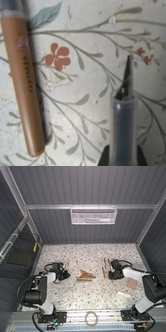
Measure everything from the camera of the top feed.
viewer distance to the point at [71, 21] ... 3.5 inches.
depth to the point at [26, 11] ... 3.8 inches.
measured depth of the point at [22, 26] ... 3.7 inches.
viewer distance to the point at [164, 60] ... 2.9 inches.
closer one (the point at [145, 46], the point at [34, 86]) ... The point at [145, 46].
